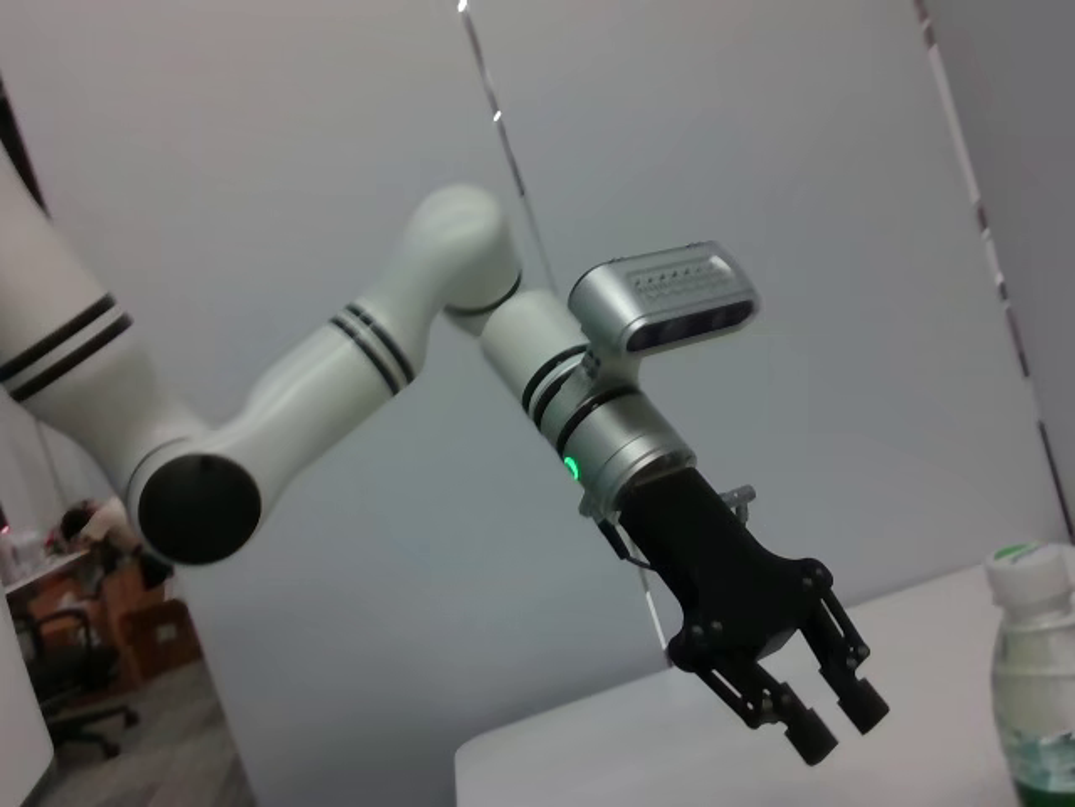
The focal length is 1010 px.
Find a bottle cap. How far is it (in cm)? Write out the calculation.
Pixel: (1028, 575)
Endpoints: (1023, 543), (1035, 604)
Size in the image = √((1035 - 1023)² + (604 - 543)²) = 62 px
Real size ≈ 2.7 cm
Distance = focal length × real size / size in the image = 1010 × 2.7 / 62 = 44.0 cm
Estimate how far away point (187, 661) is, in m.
5.25
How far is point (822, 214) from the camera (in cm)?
95.2
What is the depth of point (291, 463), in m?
0.54
